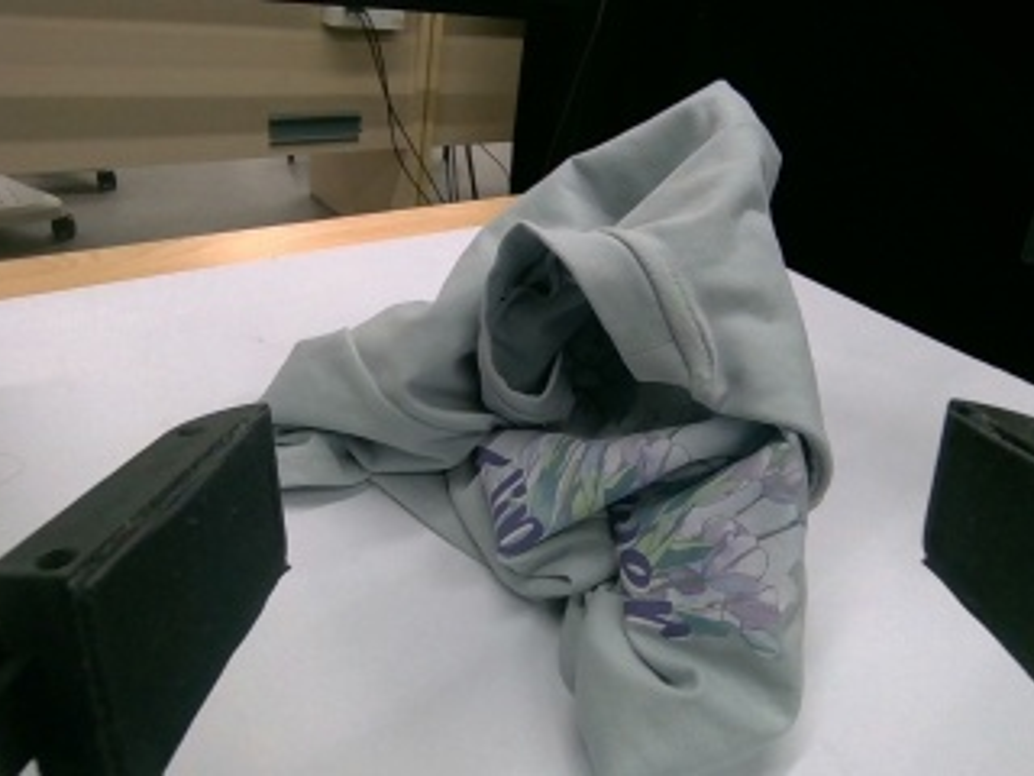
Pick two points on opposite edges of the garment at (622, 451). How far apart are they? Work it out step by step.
True span ≈ 21.0 cm
Edges: (476, 235), (797, 709)
Apparent span = √((797 - 476)² + (709 - 235)²) = 572 px
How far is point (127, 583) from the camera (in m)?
0.062
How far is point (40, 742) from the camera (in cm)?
5.9
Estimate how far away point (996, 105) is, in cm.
77.6
